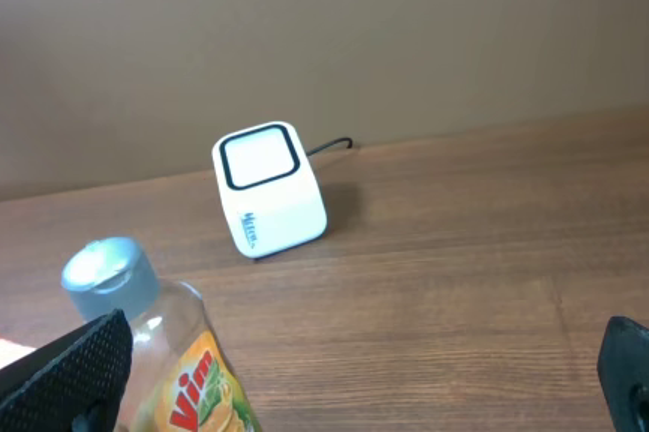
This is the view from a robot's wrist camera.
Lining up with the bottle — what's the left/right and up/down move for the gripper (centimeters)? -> Left by 7.9 cm, down by 10.5 cm
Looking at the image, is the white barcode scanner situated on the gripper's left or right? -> Left
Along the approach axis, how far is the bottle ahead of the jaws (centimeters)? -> 7.4 cm
